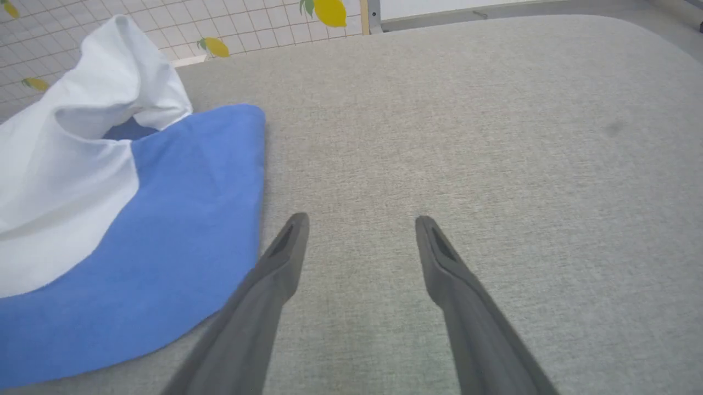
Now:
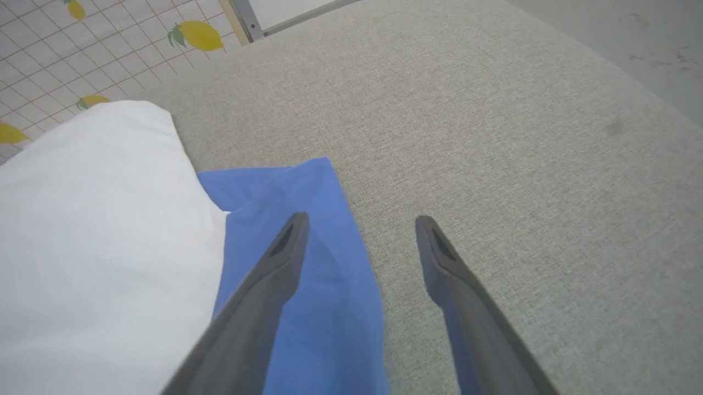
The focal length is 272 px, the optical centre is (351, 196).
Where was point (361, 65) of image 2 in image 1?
[554, 81]
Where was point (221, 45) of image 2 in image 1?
[343, 24]
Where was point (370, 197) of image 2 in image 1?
[572, 225]
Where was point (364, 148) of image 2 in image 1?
[564, 171]
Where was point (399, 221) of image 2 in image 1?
[605, 262]
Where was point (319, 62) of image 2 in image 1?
[504, 66]
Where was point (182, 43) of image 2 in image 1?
[310, 12]
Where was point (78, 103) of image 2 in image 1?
[199, 42]
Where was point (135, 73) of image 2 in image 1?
[258, 29]
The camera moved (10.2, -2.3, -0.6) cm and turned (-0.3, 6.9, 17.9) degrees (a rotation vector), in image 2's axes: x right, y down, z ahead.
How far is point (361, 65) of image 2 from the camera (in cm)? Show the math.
Same point in image 1: (554, 81)
Lens distortion: small
Corrected for the turn = (554, 81) rotated by (0.3, -6.9, -17.9) degrees = (467, 39)
Disparity in x = 467 - 361 = 106 px
Pixels from centre = 467 - 351 = 116 px
Depth = (focal length * move right - pixels from centre * move ahead) / disparity = (272 * 10.2 - 116 * (-0.6)) / 106 = (2774.4 - (-69.6)) / 106 = 2844 / 106 = 26.8 cm
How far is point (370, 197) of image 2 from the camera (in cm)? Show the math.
Same point in image 1: (572, 225)
Lens distortion: small
Corrected for the turn = (572, 225) rotated by (0.3, -6.9, -17.9) degrees = (521, 162)
Disparity in x = 521 - 370 = 151 px
Pixels from centre = 521 - 351 = 170 px
Depth = (focal length * move right - pixels from centre * move ahead) / disparity = (272 * 10.2 - 170 * (-0.6)) / 151 = (2774.4 - (-102)) / 151 = 2876.4 / 151 = 19.0 cm
